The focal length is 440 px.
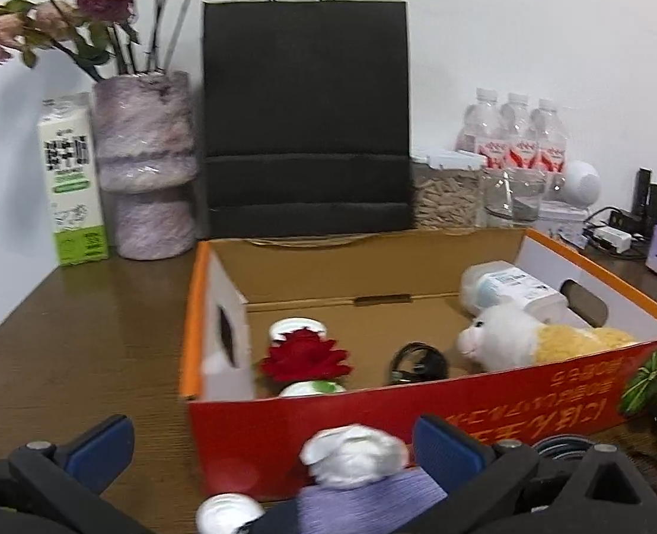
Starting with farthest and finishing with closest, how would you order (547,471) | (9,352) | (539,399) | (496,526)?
(9,352) → (539,399) → (547,471) → (496,526)

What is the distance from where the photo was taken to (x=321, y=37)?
1.597ft

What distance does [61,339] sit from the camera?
1.147ft

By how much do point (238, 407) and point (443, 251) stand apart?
0.301 meters

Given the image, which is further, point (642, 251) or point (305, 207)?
point (642, 251)

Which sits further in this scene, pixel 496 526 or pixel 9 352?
pixel 9 352

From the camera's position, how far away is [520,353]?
0.264 metres

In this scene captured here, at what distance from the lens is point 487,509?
0.224 feet

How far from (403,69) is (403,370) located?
37.2 centimetres

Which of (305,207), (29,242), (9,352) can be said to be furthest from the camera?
(29,242)

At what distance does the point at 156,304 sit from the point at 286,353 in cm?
20.1

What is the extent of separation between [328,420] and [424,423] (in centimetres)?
6.4

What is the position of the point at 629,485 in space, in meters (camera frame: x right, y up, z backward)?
(0.067, -0.044, -0.070)

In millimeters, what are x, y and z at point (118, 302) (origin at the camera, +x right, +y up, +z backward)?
(-218, -34, -424)

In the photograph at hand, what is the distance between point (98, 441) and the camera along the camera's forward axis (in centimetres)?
10.5

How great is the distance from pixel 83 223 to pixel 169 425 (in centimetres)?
38.6

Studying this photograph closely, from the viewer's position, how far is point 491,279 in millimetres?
374

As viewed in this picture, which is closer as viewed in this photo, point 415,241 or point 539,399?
point 539,399

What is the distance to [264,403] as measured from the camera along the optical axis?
17.6cm

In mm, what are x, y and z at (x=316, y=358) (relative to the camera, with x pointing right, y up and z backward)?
(-7, -60, -286)

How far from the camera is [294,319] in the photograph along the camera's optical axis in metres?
0.354

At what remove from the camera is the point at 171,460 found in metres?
0.226

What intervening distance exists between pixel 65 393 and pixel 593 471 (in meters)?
0.326
